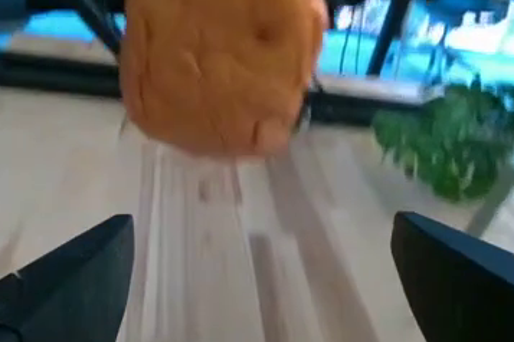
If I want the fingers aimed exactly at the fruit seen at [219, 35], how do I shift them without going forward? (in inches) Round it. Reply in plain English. Needs 0 inches to the left and 2 inches up to point at the fruit seen at [219, 35].
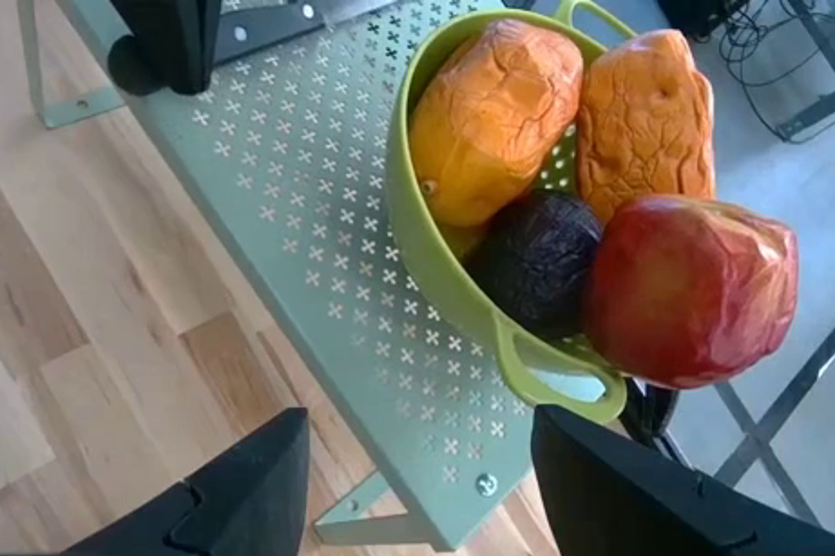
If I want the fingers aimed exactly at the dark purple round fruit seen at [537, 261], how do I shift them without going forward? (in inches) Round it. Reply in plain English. Needs 2 inches to the right and 0 inches up to point at the dark purple round fruit seen at [537, 261].
